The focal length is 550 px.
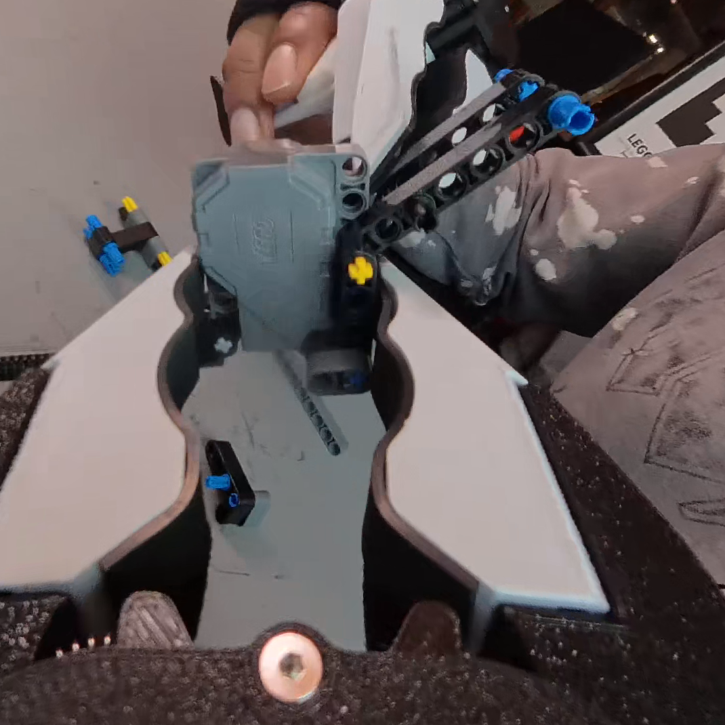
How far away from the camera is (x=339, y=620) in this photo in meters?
0.228

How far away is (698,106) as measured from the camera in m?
0.725

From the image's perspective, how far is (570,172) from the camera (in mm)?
414

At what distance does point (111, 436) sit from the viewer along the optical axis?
0.078 meters

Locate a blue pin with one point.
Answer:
(215, 482)

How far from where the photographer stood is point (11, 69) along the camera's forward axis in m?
0.230

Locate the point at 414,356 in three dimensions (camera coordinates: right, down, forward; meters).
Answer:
(0.008, -0.002, 0.101)

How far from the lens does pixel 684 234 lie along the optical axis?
1.239ft

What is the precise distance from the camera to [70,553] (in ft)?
0.207

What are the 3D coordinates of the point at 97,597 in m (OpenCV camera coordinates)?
(-0.032, 0.027, 0.062)

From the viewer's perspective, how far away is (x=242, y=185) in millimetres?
110

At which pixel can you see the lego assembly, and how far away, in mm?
(270, 249), 118 mm
